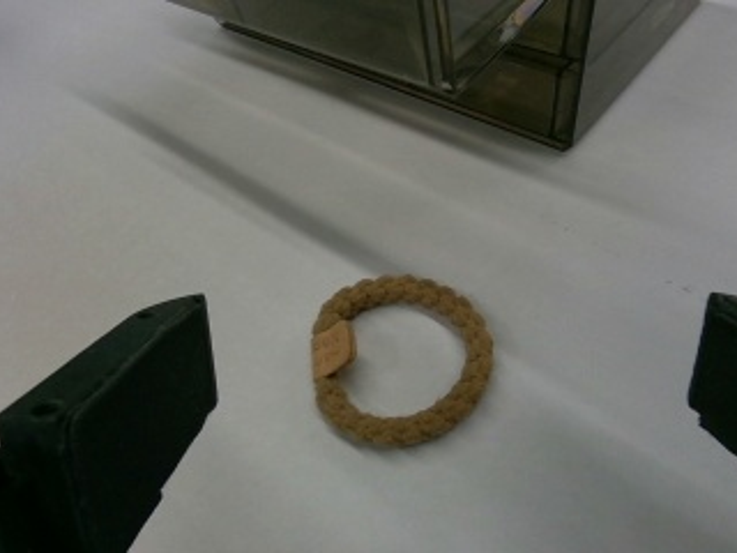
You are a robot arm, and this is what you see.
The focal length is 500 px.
Compare point 394,528 with point 549,208: which one is closer to the camera?

Point 394,528.

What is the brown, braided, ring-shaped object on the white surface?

It looks like a hair tie or a braided bracelet.

Which has more distance from the camera: point 544,443 or point 275,79?

Point 275,79.

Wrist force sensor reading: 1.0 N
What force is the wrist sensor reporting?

The wrist sensor is reporting a force of 1.0 N.

Camera distance of the small tan tag near 332,349, in cm? Round it.

Around 15 centimeters.

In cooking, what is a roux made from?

Flour and fat

How much is the distance from the small tan tag near 332,349 to point 394,528, in cm? Round it.

Around 5 centimeters.

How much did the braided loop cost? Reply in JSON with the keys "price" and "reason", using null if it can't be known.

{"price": null, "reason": "the photo doesn't show what it cost"}

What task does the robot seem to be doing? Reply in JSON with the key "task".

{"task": "reaching down to pick up the item lying between the gripper's jaws"}

